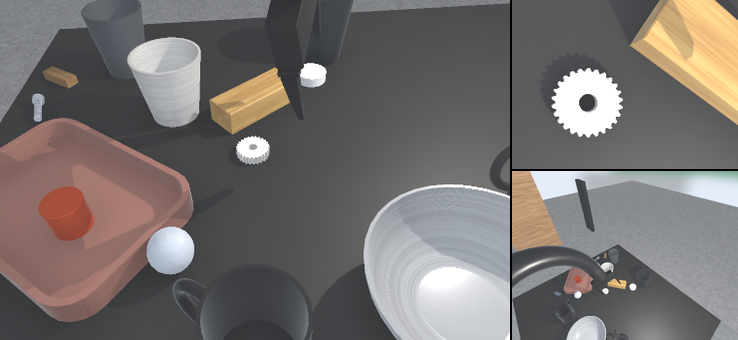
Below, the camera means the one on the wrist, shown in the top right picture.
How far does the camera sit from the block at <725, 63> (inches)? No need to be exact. 8 inches
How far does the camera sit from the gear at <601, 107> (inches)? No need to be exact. 8 inches
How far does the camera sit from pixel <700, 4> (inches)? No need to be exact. 8 inches
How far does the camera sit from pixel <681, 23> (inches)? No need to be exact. 8 inches
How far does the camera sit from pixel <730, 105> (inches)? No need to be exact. 8 inches
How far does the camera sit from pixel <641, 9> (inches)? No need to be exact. 9 inches
